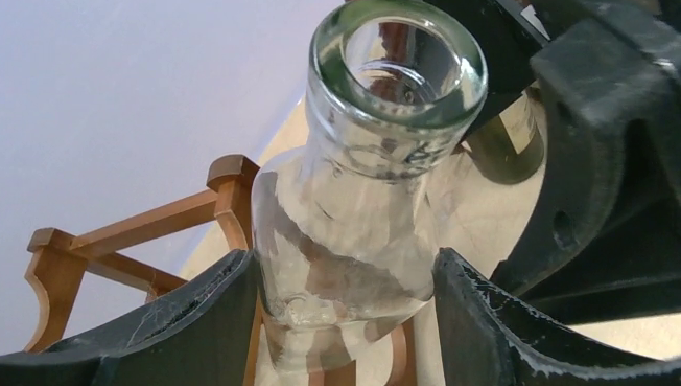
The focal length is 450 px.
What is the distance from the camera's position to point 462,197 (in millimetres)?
492

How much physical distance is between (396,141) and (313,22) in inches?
27.33

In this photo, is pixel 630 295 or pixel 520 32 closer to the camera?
pixel 630 295

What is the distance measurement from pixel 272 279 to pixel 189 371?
0.160ft

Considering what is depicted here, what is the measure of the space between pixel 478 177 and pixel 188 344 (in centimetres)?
44.8

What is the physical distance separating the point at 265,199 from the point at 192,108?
557 millimetres

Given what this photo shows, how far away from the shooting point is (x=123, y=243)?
0.37 meters

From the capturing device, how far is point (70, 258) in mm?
389

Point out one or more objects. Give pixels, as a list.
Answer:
- clear glass wine bottle [381,168]

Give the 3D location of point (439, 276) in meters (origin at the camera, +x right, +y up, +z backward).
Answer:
(0.028, -0.024, -0.126)

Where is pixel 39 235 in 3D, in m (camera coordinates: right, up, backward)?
(-0.246, -0.035, -0.383)

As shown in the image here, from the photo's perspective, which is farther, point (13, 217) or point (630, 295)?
point (13, 217)

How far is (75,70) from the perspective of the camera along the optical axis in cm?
54.2

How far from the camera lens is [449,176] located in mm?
513

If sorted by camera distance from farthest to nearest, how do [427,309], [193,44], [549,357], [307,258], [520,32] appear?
[193,44] → [427,309] → [520,32] → [307,258] → [549,357]

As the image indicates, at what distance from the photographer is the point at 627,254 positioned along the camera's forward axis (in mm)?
119

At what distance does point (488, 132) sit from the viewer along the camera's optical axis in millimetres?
393

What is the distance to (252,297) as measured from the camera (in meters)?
0.13
